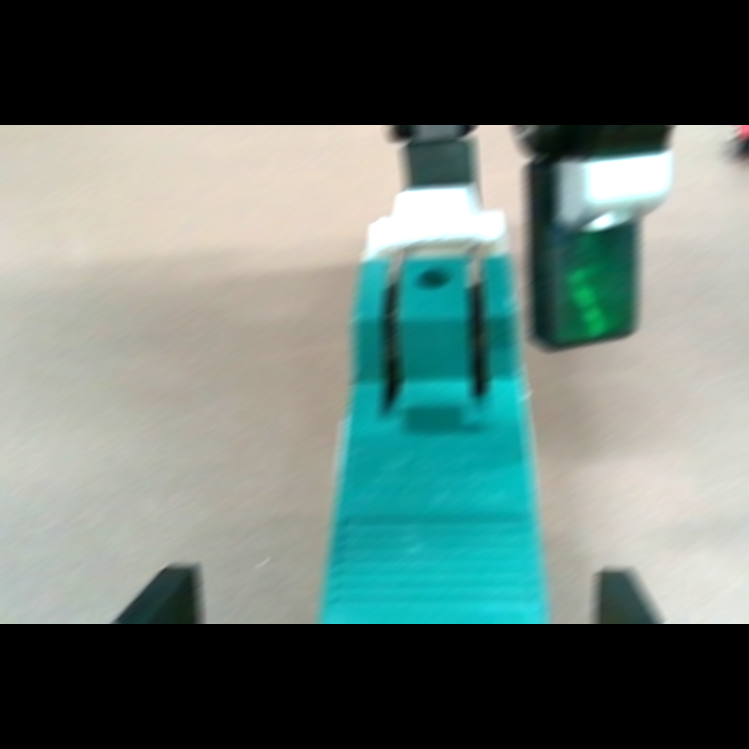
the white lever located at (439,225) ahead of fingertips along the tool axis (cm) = 3.7
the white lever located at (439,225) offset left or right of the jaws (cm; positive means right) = 1.0
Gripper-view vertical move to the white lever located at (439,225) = up
